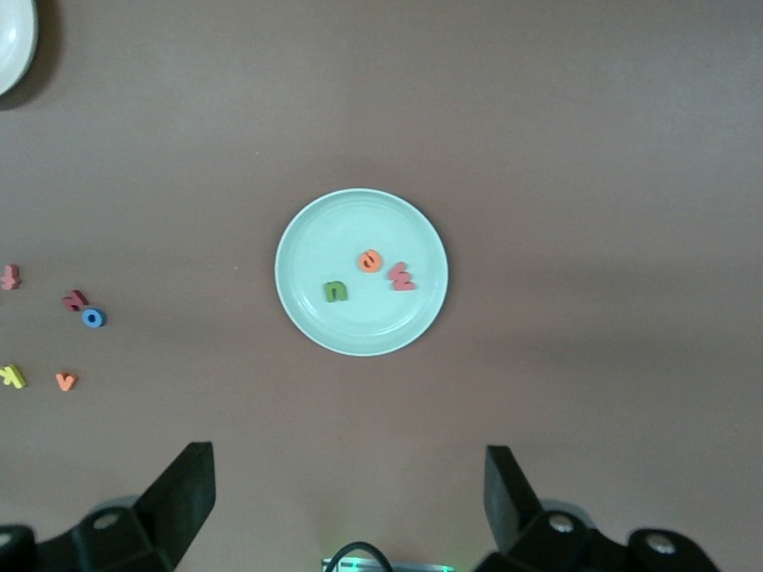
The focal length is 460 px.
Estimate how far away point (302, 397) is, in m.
0.606
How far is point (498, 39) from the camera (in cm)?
47.7
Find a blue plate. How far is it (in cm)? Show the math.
Position in the image: (359, 316)
Edge pixels: (275, 272), (447, 272)
Apparent size = 447 - 275 = 172 px
Real size ≈ 19.8 cm
Distance from the camera = focal length * real size / apparent size = 460 * 19.8 / 172 = 53.0 cm
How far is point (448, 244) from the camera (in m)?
0.537
